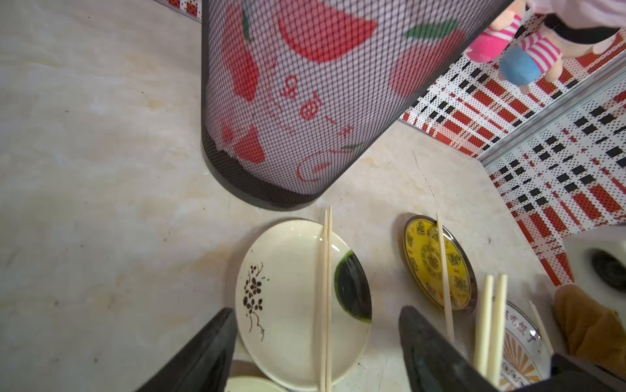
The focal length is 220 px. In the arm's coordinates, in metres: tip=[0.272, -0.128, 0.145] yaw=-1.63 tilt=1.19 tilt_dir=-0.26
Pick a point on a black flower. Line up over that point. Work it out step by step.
Black flower: pixel (256, 289)
Going straight down, the gripper lands at: (248, 348)
Offset right in the image ≈ 0.000 m
Offset up in the image ≈ 0.044 m
Image right, in the arm's axes = (cos(yaw), sin(yaw)) = (cos(-1.63), sin(-1.63)) = (-0.059, -0.998)
Image up, in the arm's axes = (-sin(yaw), cos(yaw)) = (0.998, -0.059)
Move = offset right × image right + offset up × image up = 0.000 × (-0.059, -0.998) + 0.044 × (0.998, -0.059) = (0.044, -0.003) m
Goal = tip + move = (0.272, -0.128) + (0.044, -0.003) = (0.316, -0.131) m
Length of the move = √(0.044² + (-0.003)²) = 0.044 m
Lined up before the move (within 0.02 m)? 0.044 ≥ 0.02, so no
